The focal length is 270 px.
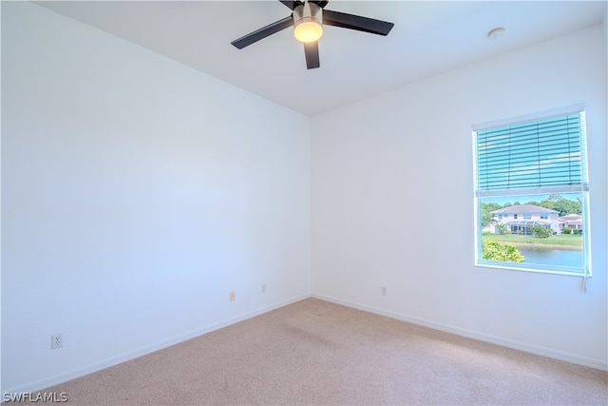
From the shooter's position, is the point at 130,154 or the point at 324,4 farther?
the point at 130,154

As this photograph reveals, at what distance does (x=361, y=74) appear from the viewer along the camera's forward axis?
311 centimetres

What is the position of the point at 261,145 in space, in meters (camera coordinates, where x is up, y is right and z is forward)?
(0.79, -0.59, 3.75)

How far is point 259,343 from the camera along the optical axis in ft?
9.04

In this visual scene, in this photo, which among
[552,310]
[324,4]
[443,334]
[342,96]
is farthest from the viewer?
[342,96]

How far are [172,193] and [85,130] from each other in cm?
88

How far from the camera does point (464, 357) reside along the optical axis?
245 centimetres

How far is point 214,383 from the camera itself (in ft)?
6.90

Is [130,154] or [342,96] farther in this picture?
[342,96]

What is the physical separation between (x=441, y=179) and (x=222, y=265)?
2.74 m

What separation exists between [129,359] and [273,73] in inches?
126

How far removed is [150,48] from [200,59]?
46 centimetres

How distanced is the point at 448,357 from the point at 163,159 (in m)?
3.33

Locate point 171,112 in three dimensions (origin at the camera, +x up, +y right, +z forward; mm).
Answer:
(945, -1387, 2830)

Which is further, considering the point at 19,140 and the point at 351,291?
the point at 351,291

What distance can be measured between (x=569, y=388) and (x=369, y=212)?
238cm

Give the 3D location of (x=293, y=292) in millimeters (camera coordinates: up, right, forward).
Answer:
(-1354, -166, 4102)

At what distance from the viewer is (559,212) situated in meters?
2.50

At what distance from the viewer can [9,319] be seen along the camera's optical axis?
1.92 metres

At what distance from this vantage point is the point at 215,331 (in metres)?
3.05

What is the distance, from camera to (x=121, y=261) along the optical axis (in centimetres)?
244

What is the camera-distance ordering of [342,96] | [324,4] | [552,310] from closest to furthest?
1. [324,4]
2. [552,310]
3. [342,96]

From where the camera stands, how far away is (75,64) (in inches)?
88.4
